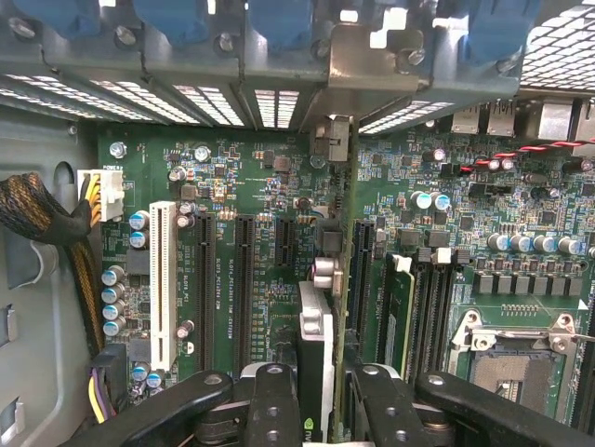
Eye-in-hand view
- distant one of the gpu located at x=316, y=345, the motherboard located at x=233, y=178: the motherboard
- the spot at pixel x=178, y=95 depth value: 10 centimetres
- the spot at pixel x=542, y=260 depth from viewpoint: 20 centimetres
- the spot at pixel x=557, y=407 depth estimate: 22 centimetres
